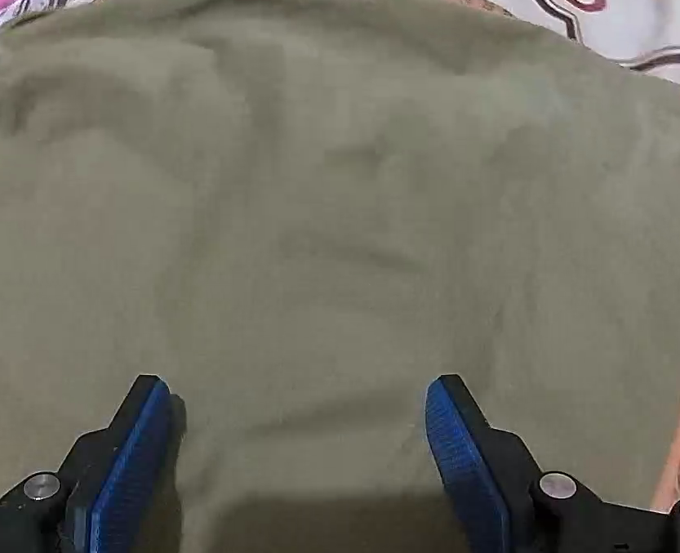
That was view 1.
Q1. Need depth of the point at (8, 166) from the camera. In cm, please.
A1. ~15.0 centimetres

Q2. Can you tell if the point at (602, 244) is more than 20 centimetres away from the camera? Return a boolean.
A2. false

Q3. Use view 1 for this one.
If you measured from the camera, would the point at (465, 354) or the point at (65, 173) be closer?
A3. the point at (465, 354)

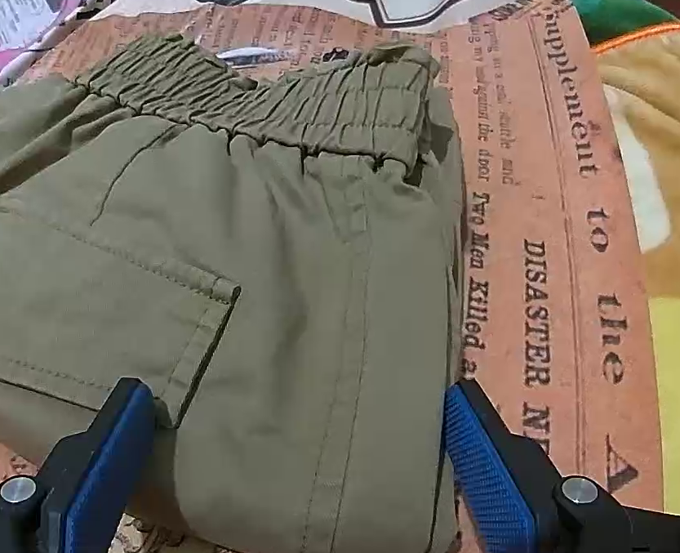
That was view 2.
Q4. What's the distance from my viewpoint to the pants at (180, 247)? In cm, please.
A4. ~14.4 centimetres

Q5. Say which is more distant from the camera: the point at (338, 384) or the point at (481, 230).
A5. the point at (481, 230)

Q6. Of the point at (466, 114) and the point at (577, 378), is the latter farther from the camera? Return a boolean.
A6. false

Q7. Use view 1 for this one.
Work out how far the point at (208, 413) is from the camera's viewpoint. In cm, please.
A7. ~11.7 centimetres

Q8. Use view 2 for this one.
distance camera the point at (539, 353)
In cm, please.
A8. ~16.0 centimetres

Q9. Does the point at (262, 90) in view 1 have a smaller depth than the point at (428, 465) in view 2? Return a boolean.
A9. false

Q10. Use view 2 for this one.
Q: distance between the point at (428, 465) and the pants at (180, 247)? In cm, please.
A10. ~9.2 centimetres

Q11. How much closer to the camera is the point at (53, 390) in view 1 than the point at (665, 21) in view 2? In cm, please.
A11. 13.5 centimetres

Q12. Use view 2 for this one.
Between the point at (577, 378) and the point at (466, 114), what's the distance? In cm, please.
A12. ~15.2 centimetres

